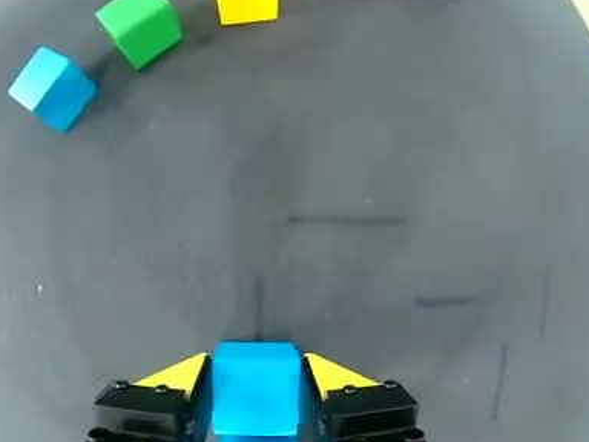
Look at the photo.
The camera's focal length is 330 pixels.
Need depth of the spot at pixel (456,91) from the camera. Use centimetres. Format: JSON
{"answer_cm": 15.2}
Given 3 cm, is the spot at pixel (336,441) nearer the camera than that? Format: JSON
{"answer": false}
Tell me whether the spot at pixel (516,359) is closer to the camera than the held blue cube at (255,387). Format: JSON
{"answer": false}
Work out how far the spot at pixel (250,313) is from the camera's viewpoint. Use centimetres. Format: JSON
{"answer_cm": 12.9}
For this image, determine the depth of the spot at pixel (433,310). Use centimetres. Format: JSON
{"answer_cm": 13.5}
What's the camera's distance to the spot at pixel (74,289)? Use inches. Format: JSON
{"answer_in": 4.8}
